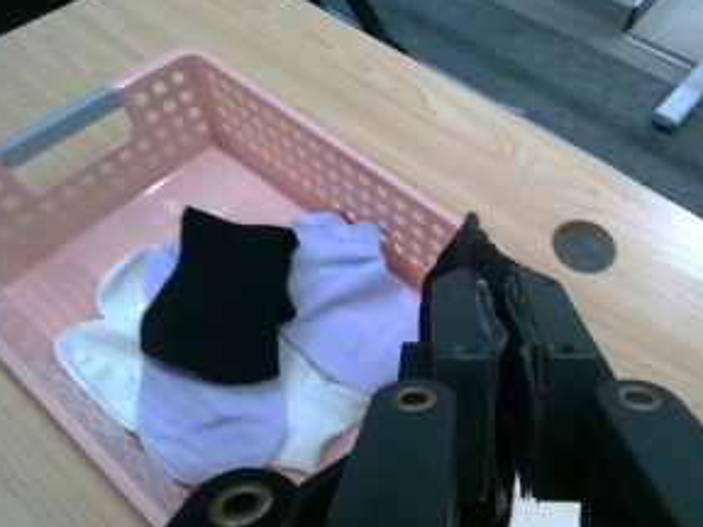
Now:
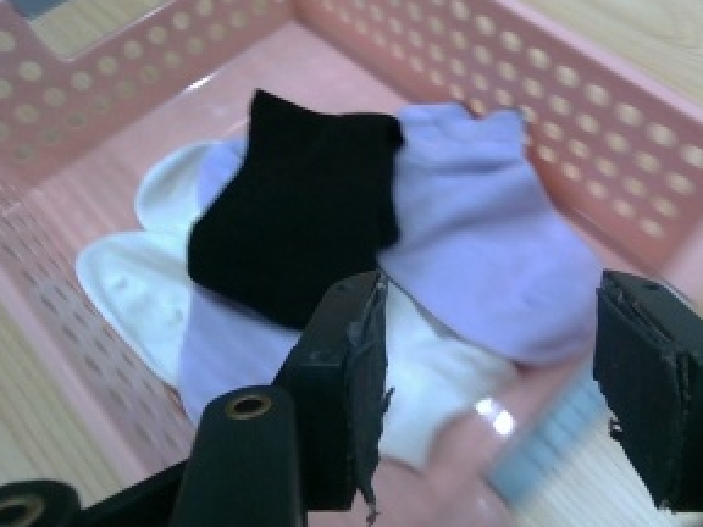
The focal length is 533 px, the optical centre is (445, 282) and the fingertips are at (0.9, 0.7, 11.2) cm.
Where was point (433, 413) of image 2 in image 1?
[320, 434]
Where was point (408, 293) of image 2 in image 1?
[302, 353]
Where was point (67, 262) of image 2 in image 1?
[44, 345]
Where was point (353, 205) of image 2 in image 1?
[259, 294]
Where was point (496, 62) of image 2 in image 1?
[357, 190]
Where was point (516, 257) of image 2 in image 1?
[379, 323]
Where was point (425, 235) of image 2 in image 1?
[314, 310]
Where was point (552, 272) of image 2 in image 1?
[403, 331]
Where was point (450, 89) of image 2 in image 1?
[331, 202]
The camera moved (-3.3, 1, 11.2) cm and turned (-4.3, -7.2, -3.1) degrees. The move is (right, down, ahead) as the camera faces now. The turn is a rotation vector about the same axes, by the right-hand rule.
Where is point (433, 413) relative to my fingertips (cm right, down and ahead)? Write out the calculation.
In image 1: (320, 434)
Lens distortion: small
Without the rotation = (320, 434) rotated by (4.3, 7.2, 3.1) degrees = (384, 384)
Disparity in x = 384 - 433 = -49 px
Pixels from centre = 384 - 445 = -61 px
Depth = (focal length × move right - pixels from centre × move ahead) / disparity = (533 × (-3.3) - (-61) × 11.2) / (-49) = (-1758.9 - (-683.2)) / (-49) = -1075.7 / (-49) = 22.0 cm
Right of the camera = (x - centre x) × depth / focal length = (433 - 445) × 22.0 / 533 = -0.5 cm
Down from the camera = (y - centre y) × depth / focal length = (413 - 282) × 22.0 / 533 = 5.4 cm
Offset = (right, down, depth) - fingertips = (-0.5, 5.4, 22.0) - (0.9, 0.7, 11.2) = (-1.4, 4.7, 10.8) cm
Would closing now pinch that exact spot? no
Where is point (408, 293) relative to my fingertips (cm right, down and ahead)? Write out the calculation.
In image 1: (302, 353)
Lens distortion: small
Without the rotation = (302, 353) rotated by (4.3, 7.2, 3.1) degrees = (370, 306)
Disparity in x = 370 - 408 = -38 px
Pixels from centre = 370 - 445 = -75 px
Depth = (focal length × move right - pixels from centre × move ahead) / disparity = (533 × (-3.3) - (-75) × 11.2) / (-38) = (-1758.9 - (-840)) / (-38) = -918.9 / (-38) = 24.2 cm
Right of the camera = (x - centre x) × depth / focal length = (408 - 445) × 24.2 / 533 = -1.7 cm
Down from the camera = (y - centre y) × depth / focal length = (293 - 282) × 24.2 / 533 = 0.5 cm
Offset = (right, down, depth) - fingertips = (-1.7, 0.5, 24.2) - (0.9, 0.7, 11.2) = (-2.6, -0.2, 13.0) cm
Would closing now pinch that exact spot? no
